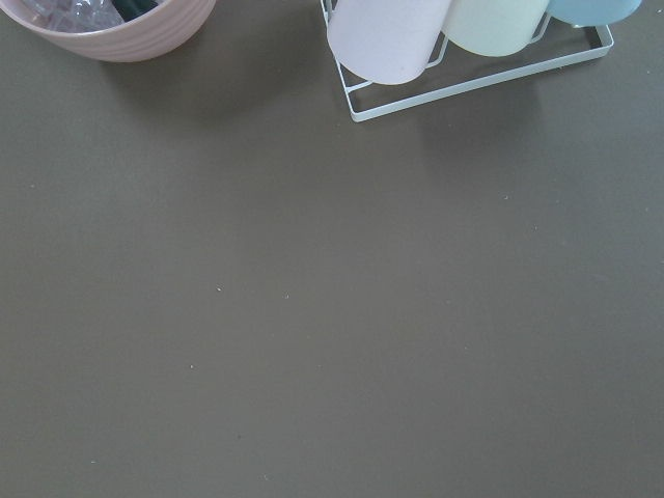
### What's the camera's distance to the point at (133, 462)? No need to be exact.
38 cm

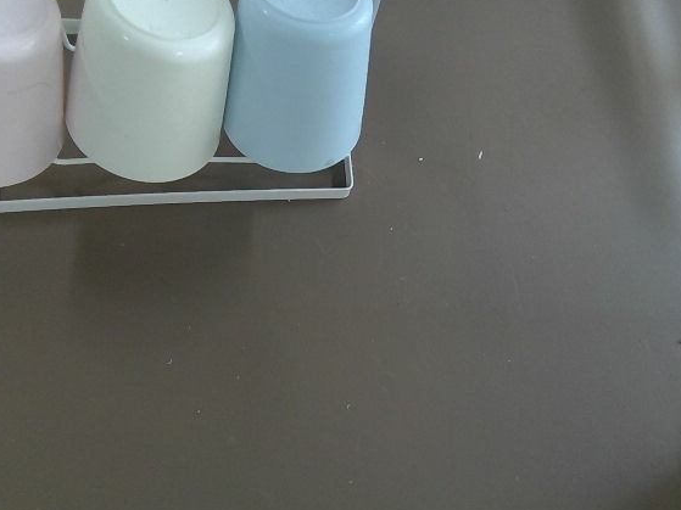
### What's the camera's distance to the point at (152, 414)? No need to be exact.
33 cm

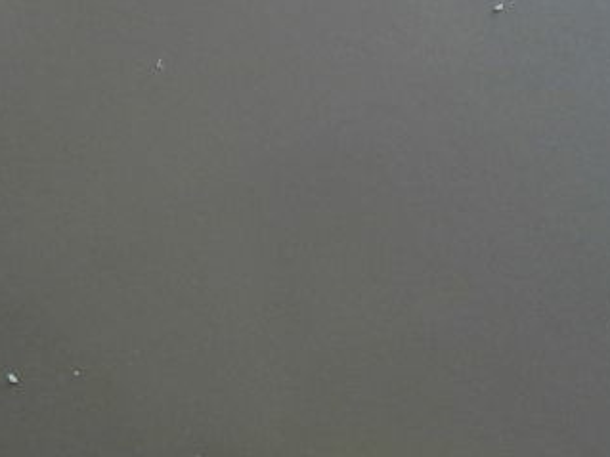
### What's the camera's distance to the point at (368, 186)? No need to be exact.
25 cm

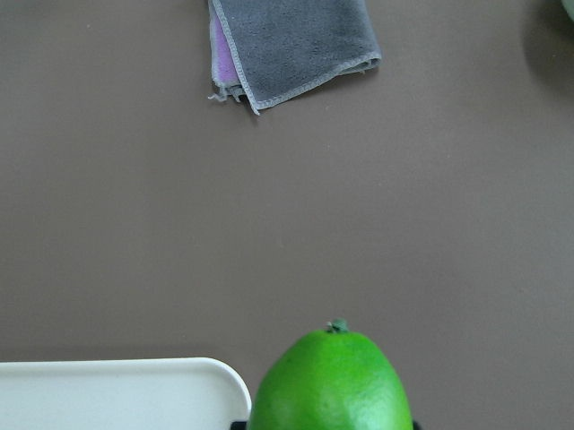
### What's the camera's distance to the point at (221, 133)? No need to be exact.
33 cm

